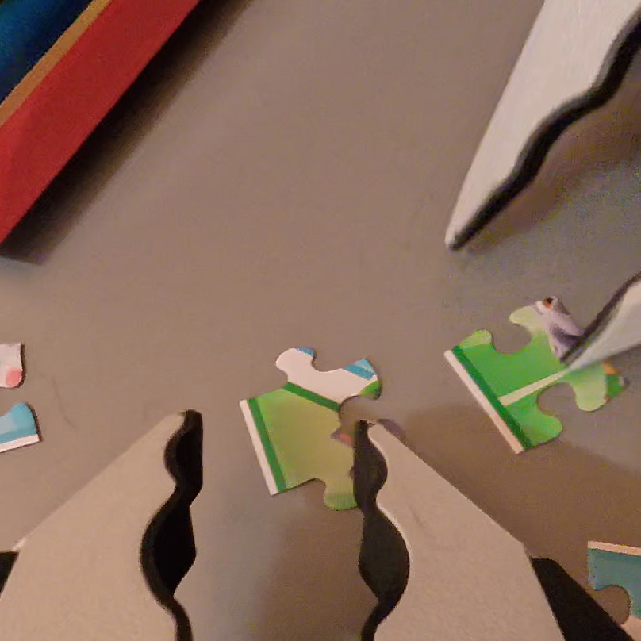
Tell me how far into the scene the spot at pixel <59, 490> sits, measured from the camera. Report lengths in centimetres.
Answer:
17.2
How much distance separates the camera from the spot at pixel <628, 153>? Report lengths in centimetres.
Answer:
22.8
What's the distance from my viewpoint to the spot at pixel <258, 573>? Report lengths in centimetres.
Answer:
16.0
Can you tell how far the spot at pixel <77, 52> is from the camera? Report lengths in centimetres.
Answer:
20.5
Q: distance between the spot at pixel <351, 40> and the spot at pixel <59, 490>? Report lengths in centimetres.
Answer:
18.1
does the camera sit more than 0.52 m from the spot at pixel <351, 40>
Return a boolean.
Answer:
false
